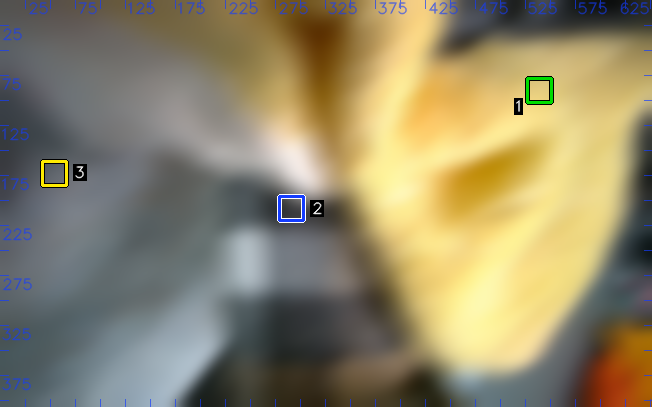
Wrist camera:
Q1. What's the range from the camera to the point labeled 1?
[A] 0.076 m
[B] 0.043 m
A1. [B] 0.043 m

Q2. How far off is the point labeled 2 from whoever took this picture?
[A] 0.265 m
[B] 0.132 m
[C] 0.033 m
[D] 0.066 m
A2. [D] 0.066 m

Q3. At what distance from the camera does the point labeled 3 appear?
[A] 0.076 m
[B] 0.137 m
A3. [B] 0.137 m

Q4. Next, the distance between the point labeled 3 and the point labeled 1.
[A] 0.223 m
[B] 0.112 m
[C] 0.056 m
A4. [A] 0.223 m

